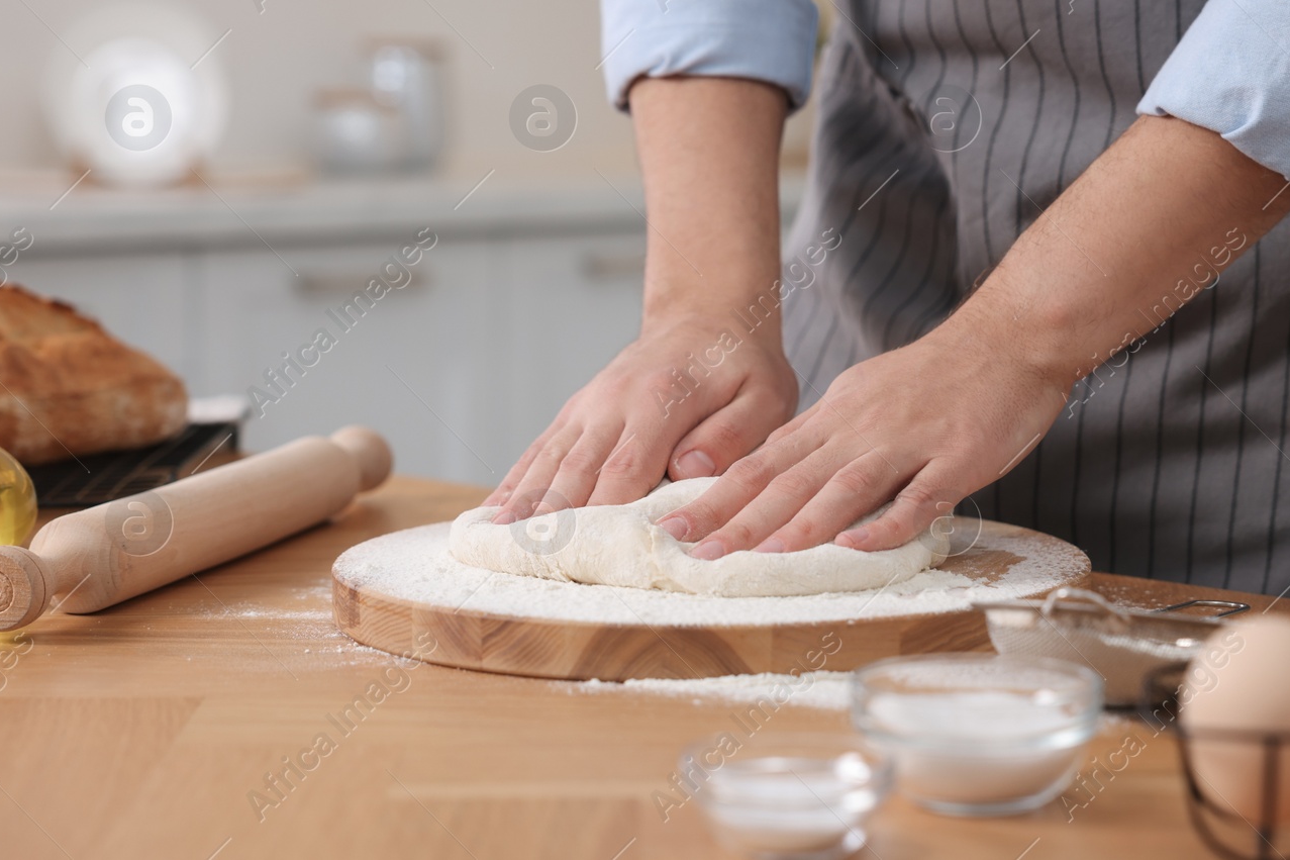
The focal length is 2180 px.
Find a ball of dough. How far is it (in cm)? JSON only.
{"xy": [667, 557], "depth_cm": 88.3}
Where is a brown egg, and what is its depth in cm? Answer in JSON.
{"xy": [1262, 705], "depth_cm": 63.6}
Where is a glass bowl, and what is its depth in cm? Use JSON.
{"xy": [979, 727], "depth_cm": 69.7}
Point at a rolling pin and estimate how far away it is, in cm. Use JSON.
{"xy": [172, 529], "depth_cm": 93.0}
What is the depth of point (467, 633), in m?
0.83
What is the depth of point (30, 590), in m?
0.85
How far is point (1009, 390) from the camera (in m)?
0.94
